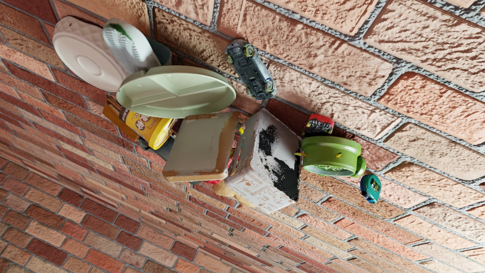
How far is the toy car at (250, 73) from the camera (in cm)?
60.5
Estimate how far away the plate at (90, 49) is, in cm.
78.7
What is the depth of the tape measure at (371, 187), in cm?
75.3
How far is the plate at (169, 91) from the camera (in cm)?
68.6
